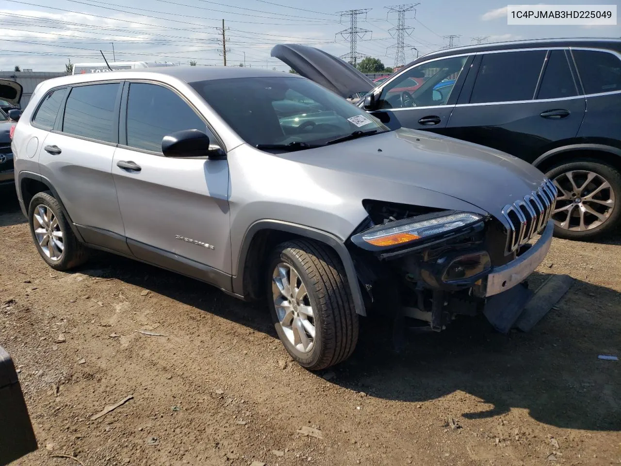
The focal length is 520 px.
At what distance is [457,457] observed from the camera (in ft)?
7.96

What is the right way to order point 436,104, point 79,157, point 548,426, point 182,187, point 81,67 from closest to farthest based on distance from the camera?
point 548,426 < point 182,187 < point 79,157 < point 436,104 < point 81,67

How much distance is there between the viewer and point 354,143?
3436mm

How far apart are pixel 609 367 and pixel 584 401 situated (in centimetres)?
43

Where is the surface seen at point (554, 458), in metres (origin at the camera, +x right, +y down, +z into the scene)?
(1.13, 1.05, 2.39)

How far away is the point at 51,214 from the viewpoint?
4758mm

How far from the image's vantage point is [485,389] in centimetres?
292

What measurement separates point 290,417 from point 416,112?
4.06 meters

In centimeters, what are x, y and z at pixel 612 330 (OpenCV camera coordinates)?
(204, 66, 347)

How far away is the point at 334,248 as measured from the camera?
271cm

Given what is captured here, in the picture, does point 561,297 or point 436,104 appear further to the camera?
point 436,104

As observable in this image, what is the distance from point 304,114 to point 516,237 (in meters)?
1.75

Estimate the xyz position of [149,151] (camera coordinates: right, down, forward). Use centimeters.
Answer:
(-115, -58, 367)

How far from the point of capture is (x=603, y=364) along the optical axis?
3104 millimetres

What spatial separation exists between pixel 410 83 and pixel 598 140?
2104mm

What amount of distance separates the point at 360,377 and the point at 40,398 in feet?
6.15

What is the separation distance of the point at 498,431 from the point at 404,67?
4.48 meters

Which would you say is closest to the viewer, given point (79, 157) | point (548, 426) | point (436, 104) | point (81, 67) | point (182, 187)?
point (548, 426)

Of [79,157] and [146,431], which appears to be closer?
[146,431]

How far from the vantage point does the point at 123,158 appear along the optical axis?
380 centimetres

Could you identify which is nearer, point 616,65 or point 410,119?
point 616,65

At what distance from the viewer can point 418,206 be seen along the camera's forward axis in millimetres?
2688

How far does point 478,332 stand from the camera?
3518mm
